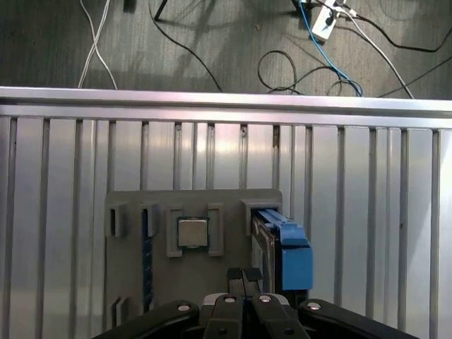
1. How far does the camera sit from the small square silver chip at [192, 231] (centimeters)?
31.6
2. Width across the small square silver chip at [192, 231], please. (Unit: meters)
0.033
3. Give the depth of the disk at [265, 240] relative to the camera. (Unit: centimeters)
20.7
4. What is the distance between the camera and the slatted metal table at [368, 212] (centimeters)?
34.6
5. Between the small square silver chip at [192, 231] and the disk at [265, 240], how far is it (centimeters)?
12.9
